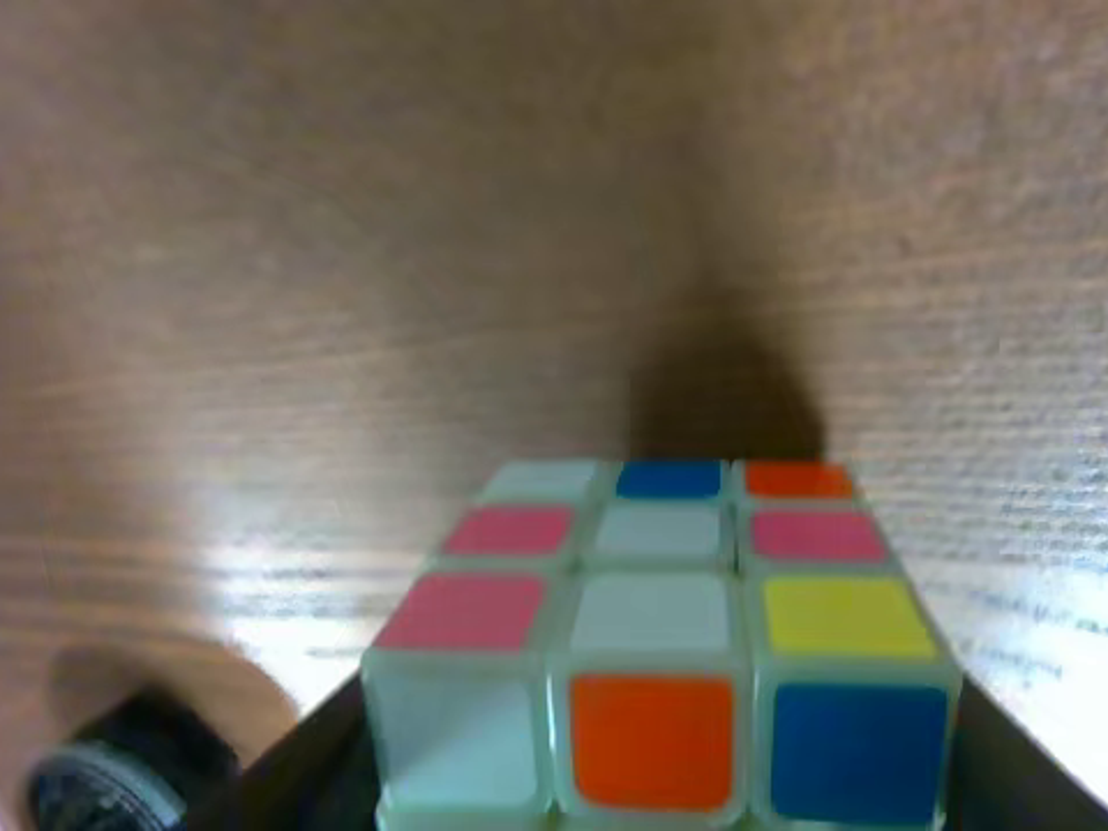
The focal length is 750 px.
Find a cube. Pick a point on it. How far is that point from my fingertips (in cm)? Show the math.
Where the fingertips would meet: pixel (621, 687), depth ≈ 9.5 cm
Cube: pixel (857, 679), depth ≈ 6.9 cm
Ahead = object depth - fingertip depth = 6.9 - 9.5 = -2.6 cm
Right of the fingertips ≈ 2.2 cm
Down from the fingertips ≈ -1.0 cm
Distance = sqrt(ahead^2 + right^2 + down^2) = sqrt((-2.6)^2 + 2.2^2 + (-1.0)^2) = 3.5 cm
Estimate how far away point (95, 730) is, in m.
0.186
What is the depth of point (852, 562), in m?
0.087
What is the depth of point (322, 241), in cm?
14.1
